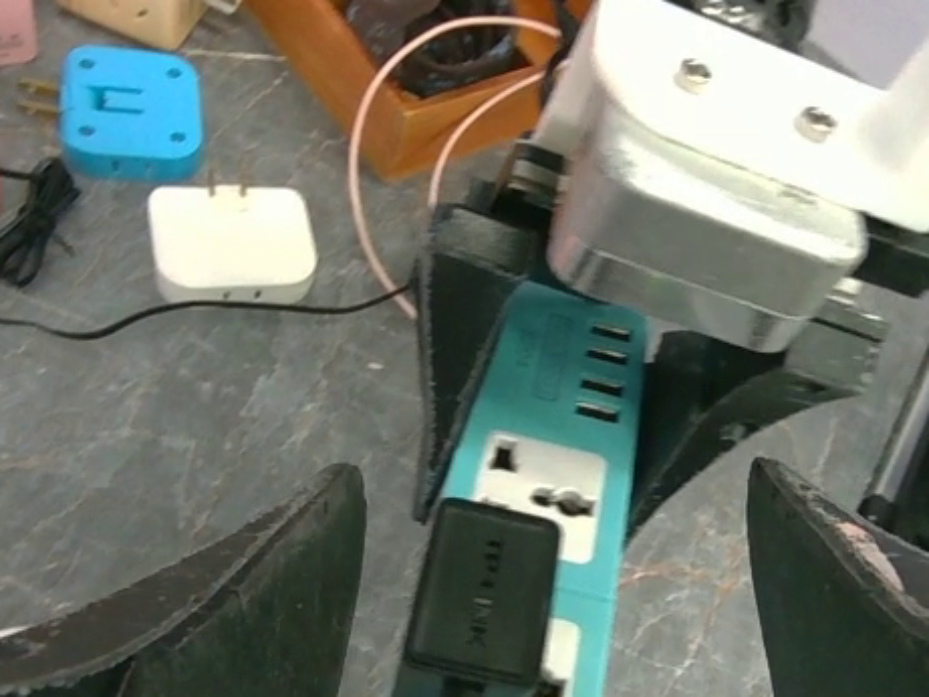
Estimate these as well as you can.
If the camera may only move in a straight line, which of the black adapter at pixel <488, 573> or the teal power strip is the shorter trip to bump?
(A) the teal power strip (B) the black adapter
B
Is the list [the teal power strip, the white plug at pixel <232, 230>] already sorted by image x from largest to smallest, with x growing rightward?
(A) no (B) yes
B
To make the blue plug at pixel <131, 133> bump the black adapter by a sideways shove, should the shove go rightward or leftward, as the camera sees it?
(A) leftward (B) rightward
B
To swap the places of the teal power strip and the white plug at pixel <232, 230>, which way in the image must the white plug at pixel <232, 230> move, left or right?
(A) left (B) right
B
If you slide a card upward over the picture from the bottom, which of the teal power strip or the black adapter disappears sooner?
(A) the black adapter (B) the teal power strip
A
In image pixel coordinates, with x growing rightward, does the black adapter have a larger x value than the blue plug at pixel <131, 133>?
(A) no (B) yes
B
